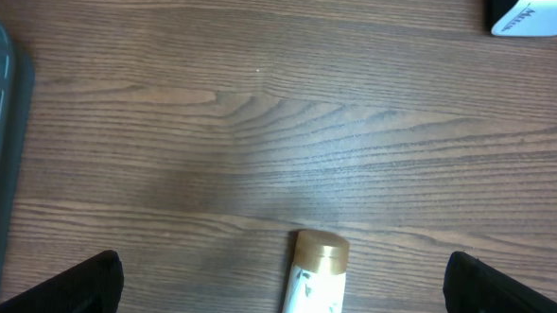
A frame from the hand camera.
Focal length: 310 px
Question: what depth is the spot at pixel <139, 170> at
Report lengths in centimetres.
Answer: Approx. 30 centimetres

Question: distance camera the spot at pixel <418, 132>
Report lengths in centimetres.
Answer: Approx. 32 centimetres

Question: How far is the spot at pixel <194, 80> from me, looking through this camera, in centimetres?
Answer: Approx. 31 centimetres

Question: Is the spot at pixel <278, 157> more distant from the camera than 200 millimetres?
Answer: Yes

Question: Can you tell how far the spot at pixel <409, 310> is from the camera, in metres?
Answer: Approx. 0.30 metres

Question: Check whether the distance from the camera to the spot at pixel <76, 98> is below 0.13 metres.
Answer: No

